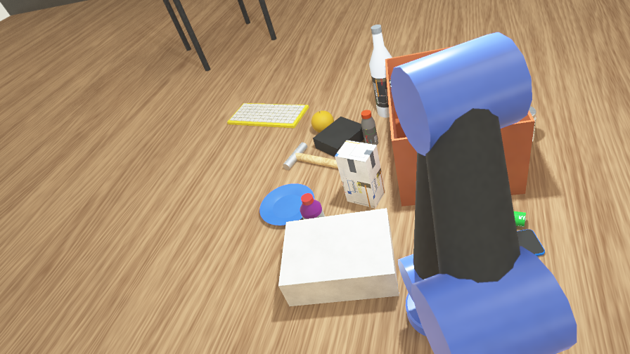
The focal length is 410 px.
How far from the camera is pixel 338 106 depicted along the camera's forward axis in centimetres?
150.7

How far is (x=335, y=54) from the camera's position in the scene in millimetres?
1828

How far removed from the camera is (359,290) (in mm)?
880

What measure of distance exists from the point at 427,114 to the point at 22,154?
6.792ft

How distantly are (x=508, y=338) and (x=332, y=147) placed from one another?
99.0 centimetres

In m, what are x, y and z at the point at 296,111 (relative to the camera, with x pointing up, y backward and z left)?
(0.245, -1.526, 0.069)

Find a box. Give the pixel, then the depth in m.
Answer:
(361,173), 1.022 m

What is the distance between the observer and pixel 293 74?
178.7cm

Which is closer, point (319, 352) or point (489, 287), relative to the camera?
point (489, 287)

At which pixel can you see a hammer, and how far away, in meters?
(307, 158), 1.287 meters

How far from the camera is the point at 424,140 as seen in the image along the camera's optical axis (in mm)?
374

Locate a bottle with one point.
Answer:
(368, 128)

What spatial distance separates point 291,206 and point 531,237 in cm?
60.9

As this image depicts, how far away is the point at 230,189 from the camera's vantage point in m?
1.302

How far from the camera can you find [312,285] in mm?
874

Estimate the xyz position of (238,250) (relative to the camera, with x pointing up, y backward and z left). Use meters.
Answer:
(-0.198, -1.102, 0.207)

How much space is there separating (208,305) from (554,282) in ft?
2.770

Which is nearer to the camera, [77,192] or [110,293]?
[110,293]

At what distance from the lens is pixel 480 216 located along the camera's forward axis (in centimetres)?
33.1

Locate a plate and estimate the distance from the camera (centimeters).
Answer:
(283, 204), 118.6 centimeters

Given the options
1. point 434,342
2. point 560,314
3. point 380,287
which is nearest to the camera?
point 560,314
